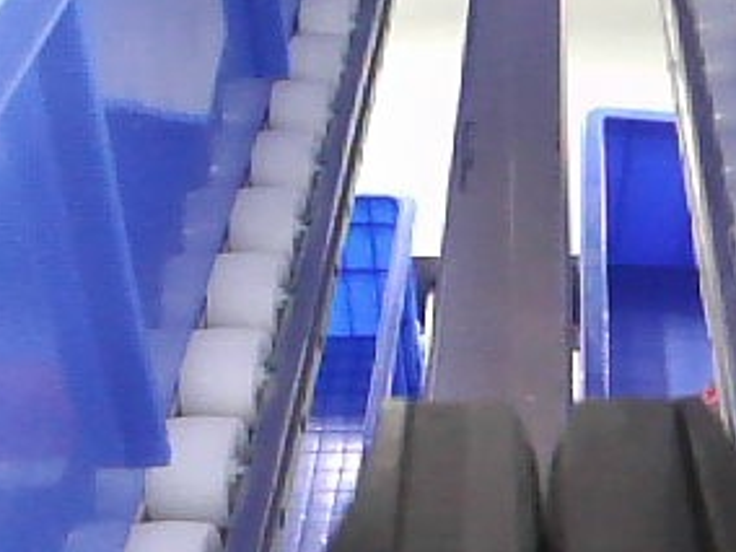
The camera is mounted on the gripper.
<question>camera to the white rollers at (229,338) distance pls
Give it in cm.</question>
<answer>40.2 centimeters from the camera.</answer>
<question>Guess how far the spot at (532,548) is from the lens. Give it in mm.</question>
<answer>Around 93 millimeters.</answer>
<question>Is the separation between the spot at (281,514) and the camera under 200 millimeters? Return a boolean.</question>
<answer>False</answer>
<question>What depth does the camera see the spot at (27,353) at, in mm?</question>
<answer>Looks like 262 millimeters.</answer>
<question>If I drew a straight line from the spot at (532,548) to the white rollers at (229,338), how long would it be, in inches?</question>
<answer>Estimated: 12.3 inches.</answer>
